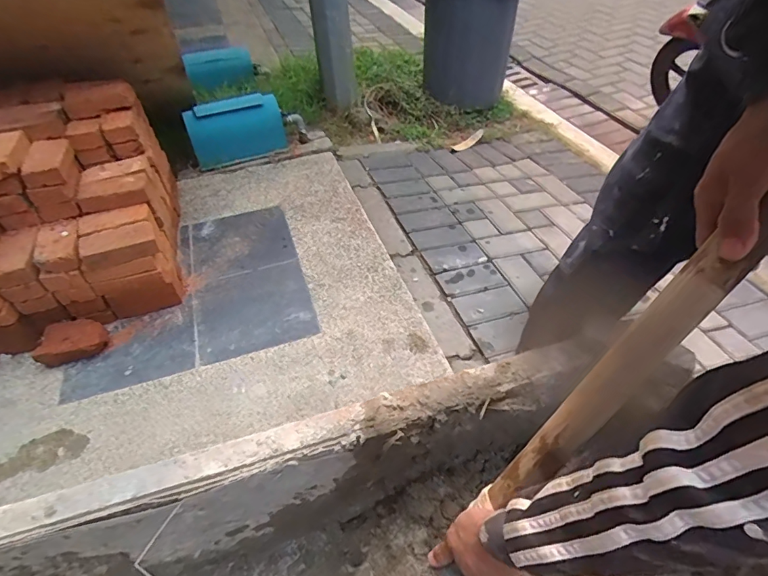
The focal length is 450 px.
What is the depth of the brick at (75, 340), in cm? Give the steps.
Edges: (31, 354), (108, 332)
True span ≈ 19.7 cm
Apparent span = √((108 - 31)² + (354 - 332)²) = 80 px
Depth = focal length × true span / apparent span = 450 × 19.7 / 80 = 110.8 cm
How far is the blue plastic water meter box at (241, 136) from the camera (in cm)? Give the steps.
Edges: (190, 140), (282, 117)
True span ≈ 37.8 cm
Apparent span = √((282 - 190)² + (140 - 117)²) = 95 px
Depth = focal length × true span / apparent span = 450 × 37.8 / 95 = 179.1 cm
